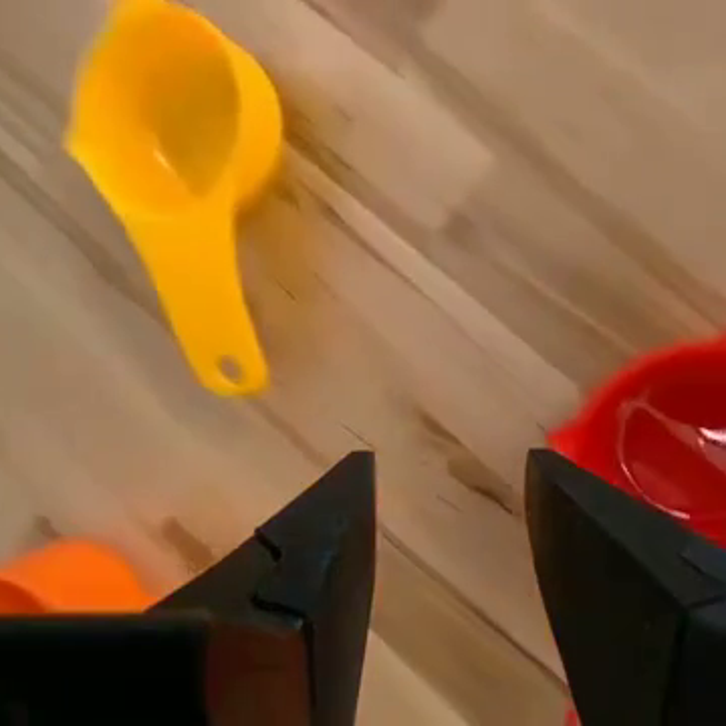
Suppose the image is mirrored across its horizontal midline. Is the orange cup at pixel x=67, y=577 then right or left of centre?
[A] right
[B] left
B

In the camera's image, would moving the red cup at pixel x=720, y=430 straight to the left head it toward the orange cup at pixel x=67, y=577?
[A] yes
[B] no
A

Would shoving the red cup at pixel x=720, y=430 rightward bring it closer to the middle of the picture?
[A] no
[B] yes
A

